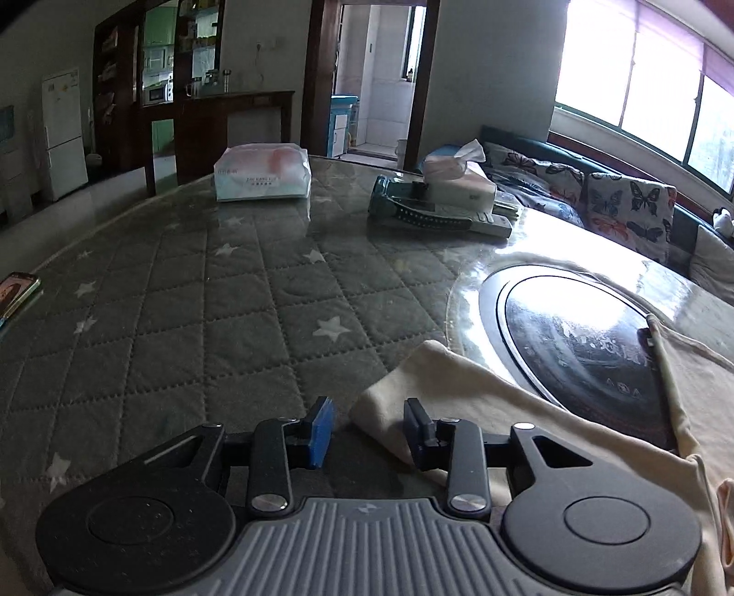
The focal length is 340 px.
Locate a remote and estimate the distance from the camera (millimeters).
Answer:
(427, 213), 361 millimeters

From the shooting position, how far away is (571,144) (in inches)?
68.03

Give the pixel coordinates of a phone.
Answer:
[16, 294]

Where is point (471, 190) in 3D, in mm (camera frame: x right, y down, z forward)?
(127, -165, 386)

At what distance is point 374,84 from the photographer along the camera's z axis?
11.324ft

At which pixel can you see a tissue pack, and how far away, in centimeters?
(264, 172), 36.8 centimeters

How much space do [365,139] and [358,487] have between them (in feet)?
14.328

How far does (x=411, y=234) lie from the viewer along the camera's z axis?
35.3 centimetres

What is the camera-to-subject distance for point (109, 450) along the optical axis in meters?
0.129

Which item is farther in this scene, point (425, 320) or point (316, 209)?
point (316, 209)

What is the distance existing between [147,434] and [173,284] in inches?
5.54

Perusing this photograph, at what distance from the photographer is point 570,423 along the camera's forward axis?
0.571 feet

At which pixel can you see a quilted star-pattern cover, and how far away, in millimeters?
(207, 298), 232 millimeters

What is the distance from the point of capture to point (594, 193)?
1469mm

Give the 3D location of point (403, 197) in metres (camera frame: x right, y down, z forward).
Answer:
(0.042, -0.158, 0.405)

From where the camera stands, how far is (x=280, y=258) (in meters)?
0.285

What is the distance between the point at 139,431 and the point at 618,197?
2.081 m

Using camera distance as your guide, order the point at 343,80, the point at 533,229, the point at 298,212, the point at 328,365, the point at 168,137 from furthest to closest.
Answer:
1. the point at 343,80
2. the point at 168,137
3. the point at 533,229
4. the point at 298,212
5. the point at 328,365

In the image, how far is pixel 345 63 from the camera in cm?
317.2

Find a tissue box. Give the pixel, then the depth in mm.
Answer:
(463,180), 386 mm

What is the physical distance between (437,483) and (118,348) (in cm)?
21.2

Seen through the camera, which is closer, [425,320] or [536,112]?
[425,320]
